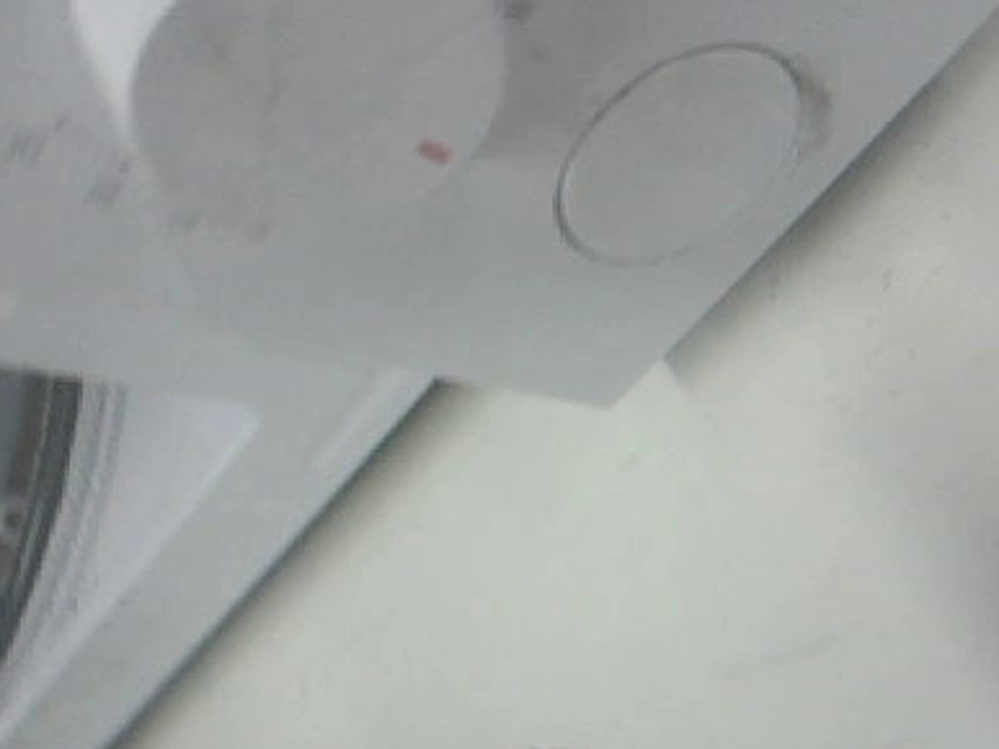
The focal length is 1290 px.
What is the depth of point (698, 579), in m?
0.217
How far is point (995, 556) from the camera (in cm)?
18.0
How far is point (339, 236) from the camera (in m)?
0.153
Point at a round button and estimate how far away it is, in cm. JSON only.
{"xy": [680, 153], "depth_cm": 16.4}
